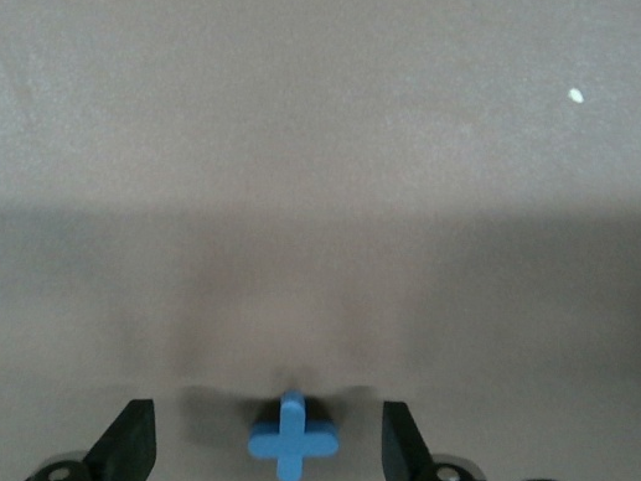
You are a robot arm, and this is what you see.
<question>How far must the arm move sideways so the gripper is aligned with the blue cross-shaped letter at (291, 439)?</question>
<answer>8 mm right, roughly.</answer>
